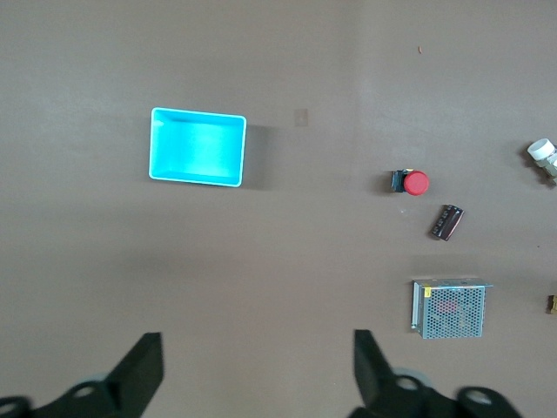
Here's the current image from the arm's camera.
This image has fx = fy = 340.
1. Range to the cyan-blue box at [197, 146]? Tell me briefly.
Looking through the camera, the cyan-blue box at [197, 146] is about 58.4 centimetres away.
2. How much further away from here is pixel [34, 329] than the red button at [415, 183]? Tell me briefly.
Relative to the red button at [415, 183], pixel [34, 329] is further back by 10.5 centimetres.
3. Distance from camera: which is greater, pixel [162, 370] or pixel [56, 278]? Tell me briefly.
Of pixel [162, 370] and pixel [56, 278], the camera is farther from pixel [56, 278].
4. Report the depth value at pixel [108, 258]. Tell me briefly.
Pixel [108, 258] appears at a camera distance of 61.1 centimetres.
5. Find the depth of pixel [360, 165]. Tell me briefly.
From the viewpoint of this photo, pixel [360, 165] is 59.4 centimetres away.
